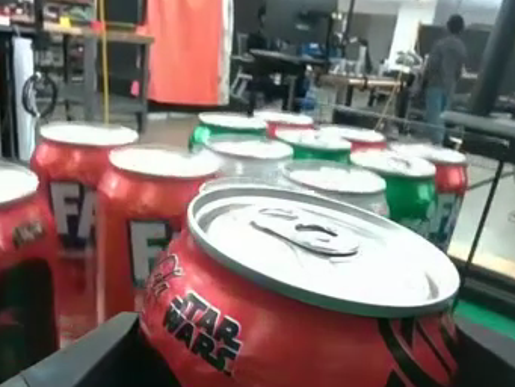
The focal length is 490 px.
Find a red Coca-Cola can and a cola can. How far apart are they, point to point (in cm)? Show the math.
Red Coca-Cola can: pixel (299, 334), depth ≈ 7.6 cm
Cola can: pixel (348, 183), depth ≈ 24.5 cm
Offset in the image plane ≈ 6.3 cm
Depth offset = 24.5 - 7.6 = 16.9 cm
Total distance = √(offset in the image plane² + depth offset²) = √(6.3² + 16.9²) = 18.0 cm
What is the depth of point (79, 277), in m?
0.278
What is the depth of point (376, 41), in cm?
496.9
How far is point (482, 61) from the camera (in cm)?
93.1
